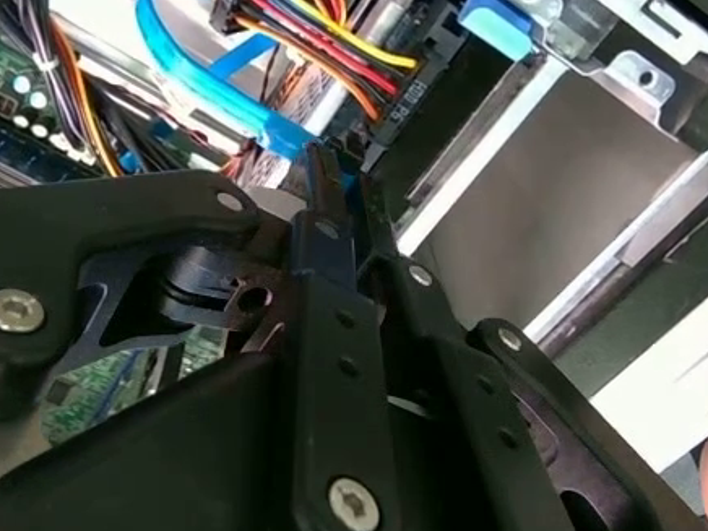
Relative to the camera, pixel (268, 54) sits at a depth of 26 centimetres.
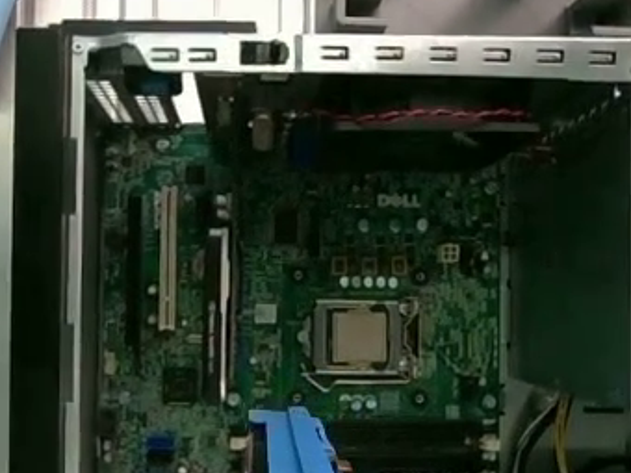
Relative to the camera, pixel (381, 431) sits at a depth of 44 centimetres.
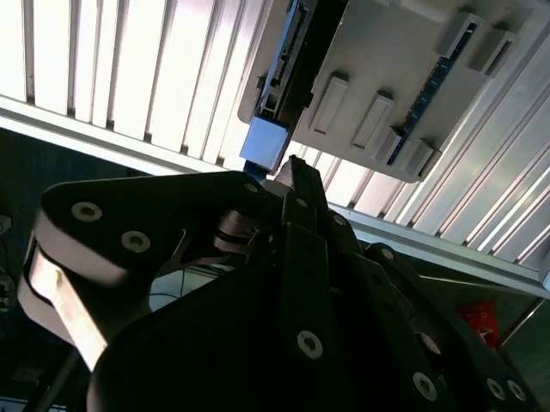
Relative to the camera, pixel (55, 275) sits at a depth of 8 centimetres.
